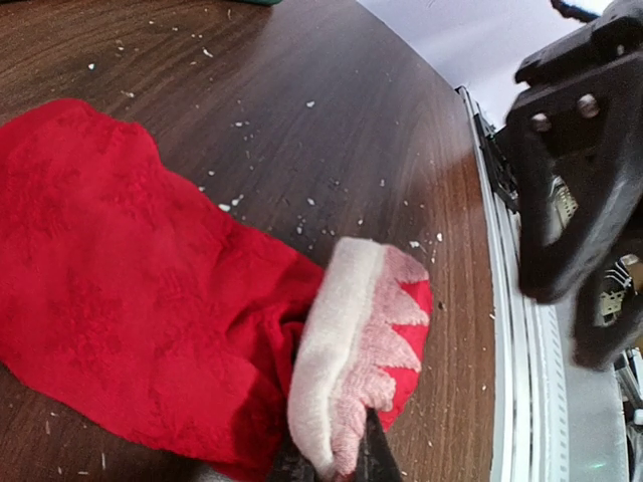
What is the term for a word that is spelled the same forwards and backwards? Such a word is called a palindrome.
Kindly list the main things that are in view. Red and pale fabric, brown wooden surface, dark gripper part
Need depth of the brown table at [302, 81] from the camera. Answer in millimetres. Roughly is fine. Reply in plain English. The z-distance from the camera to the brown table at [302, 81] is 194 mm.
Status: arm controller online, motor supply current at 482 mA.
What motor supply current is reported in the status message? 482 mA
the depth at the point at [301, 38] in millimetres? Roughly is fine. Reply in plain English. The depth of the point at [301, 38] is 225 mm.
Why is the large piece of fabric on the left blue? The large piece of fabric on the left is red, not blue.
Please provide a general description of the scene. A piece of red fabric with a pale, zigzag-edged section lies on a dark brown wood-grain surface scattered with small light specks. A dark gripper-like part is visible on the right, in front of a pale strip along the edge of the surface. Assorted items that are difficult to identify appear in the background beyond that edge.
